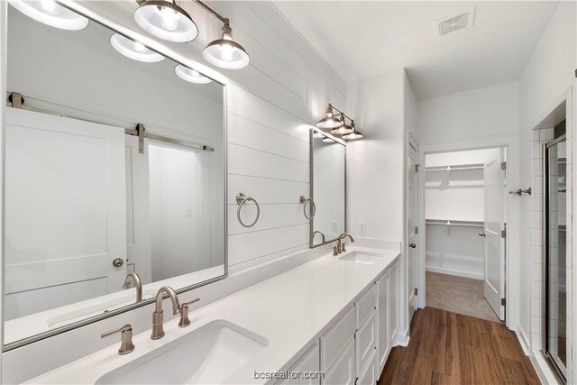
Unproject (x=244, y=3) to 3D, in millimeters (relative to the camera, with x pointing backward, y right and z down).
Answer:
(-1477, -255, -1104)

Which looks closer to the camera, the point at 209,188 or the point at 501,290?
the point at 209,188

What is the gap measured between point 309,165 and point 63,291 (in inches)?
67.6

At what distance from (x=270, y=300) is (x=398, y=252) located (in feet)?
5.13

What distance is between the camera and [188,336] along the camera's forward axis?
102 cm

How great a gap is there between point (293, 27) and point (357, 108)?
1.19 metres

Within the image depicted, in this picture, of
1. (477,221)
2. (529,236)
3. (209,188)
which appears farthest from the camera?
(477,221)

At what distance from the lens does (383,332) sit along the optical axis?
78.2 inches

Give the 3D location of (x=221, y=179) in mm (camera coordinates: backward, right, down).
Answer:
(-1377, -365, -69)

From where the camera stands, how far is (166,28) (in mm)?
1015

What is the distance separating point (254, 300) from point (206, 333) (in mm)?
297

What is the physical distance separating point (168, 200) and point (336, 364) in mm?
1134

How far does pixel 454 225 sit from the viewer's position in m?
4.36

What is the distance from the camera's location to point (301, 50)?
2029 millimetres

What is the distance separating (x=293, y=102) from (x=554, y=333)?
2753 millimetres

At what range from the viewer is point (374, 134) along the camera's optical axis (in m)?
2.64

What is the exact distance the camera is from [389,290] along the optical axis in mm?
2113

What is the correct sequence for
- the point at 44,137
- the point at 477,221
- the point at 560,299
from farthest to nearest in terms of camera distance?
the point at 477,221
the point at 560,299
the point at 44,137

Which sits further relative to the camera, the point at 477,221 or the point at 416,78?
the point at 477,221

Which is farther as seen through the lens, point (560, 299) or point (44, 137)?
point (560, 299)

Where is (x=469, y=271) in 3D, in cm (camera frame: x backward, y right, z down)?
(-427, 305, 134)

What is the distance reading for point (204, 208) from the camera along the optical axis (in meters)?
1.35

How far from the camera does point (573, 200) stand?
144 cm
